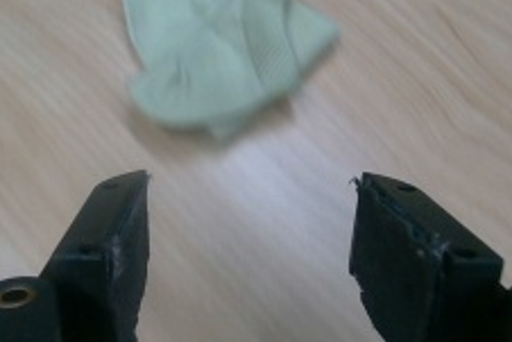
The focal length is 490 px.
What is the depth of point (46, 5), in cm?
24.4
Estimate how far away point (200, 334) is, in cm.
17.8
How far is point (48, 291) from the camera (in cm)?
7.2
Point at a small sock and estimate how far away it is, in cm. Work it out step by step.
Location: (229, 41)
Endpoints: (137, 48), (327, 48)
Span in the image = 327 - 137 = 190 px
Real span ≈ 8.8 cm
Depth = focal length * real span / span in the image = 490 * 8.8 / 190 = 22.7 cm
